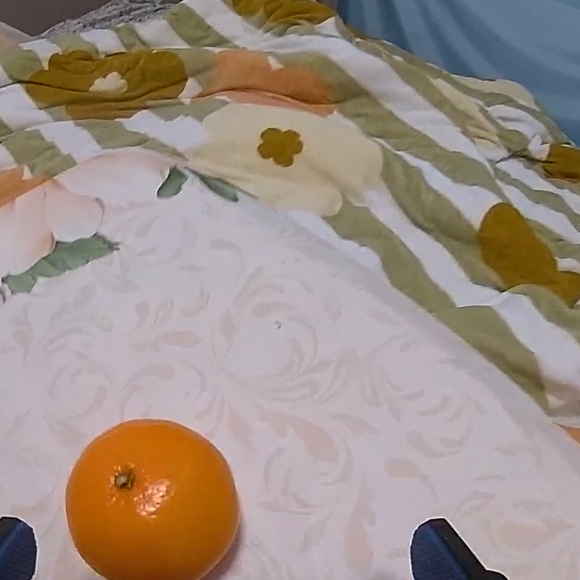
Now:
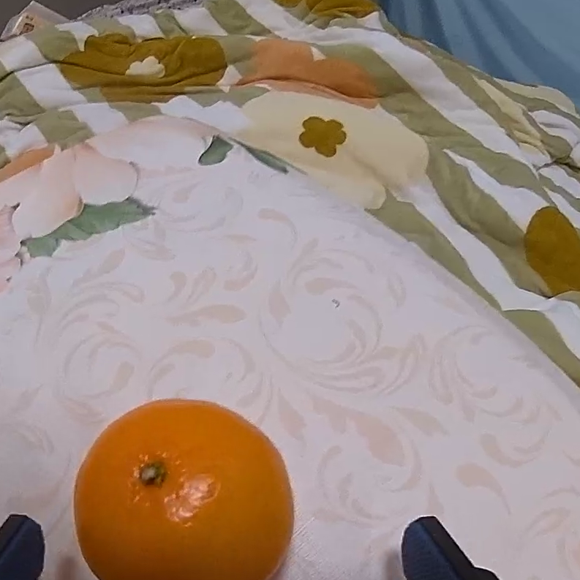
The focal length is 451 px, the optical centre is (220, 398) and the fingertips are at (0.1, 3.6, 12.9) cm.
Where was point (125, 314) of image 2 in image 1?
[97, 344]
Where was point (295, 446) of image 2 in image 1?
[242, 451]
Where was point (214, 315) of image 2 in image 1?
[174, 341]
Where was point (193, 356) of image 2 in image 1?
[157, 378]
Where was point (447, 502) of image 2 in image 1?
[378, 492]
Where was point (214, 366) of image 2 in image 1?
[175, 386]
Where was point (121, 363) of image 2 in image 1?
[96, 387]
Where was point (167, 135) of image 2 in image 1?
[128, 170]
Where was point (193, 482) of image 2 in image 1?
[155, 485]
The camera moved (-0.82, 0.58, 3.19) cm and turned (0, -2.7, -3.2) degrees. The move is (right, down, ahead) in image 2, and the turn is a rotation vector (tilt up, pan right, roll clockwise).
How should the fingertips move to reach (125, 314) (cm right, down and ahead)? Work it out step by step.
Match in image 1: (97, 344)
Lens distortion: small
With the camera's turn undone = (97, 344) rotated by (0, 2.7, 3.2) degrees = (123, 339)
Shift in y = 339 - 314 = 25 px
Pixels from centre = 339 - 398 = -59 px
Depth = (focal length * move down - pixels from centre * move ahead) / shift = (451 * 0.58 - (-59) * 3.19) / 25 = (261.58 - (-188.21)) / 25 = 449.79 / 25 = 18.0 cm
Right of the camera = (x - centre x) * depth / focal length = (125 - 220) * 18.0 / 451 = -3.8 cm
Down from the camera = (y - centre y) * depth / focal length = (314 - 398) * 18.0 / 451 = -3.4 cm
Offset = (right, down, depth) - fingertips = (-3.8, -3.4, 18.0) - (0.1, 3.6, 12.9) = (-3.9, -7.0, 5.1) cm
Between the fingers? no
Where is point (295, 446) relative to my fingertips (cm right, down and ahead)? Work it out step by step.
Match in image 1: (242, 451)
Lens distortion: small
With the camera's turn undone = (242, 451) rotated by (0, 2.7, 3.2) degrees = (260, 453)
Shift in x = 260 - 295 = -35 px
Pixels from centre = 260 - 220 = 40 px
Depth = (focal length * move right - pixels from centre * move ahead) / shift = (451 * (-0.82) - 40 * 3.19) / (-35) = (-369.82 - 127.6) / (-35) = -497.42 / (-35) = 14.2 cm
Right of the camera = (x - centre x) * depth / focal length = (295 - 220) * 14.2 / 451 = 2.4 cm
Down from the camera = (y - centre y) * depth / focal length = (446 - 398) * 14.2 / 451 = 1.5 cm
Offset = (right, down, depth) - fingertips = (2.4, 1.5, 14.2) - (0.1, 3.6, 12.9) = (2.3, -2.1, 1.3) cm
Between the fingers? no
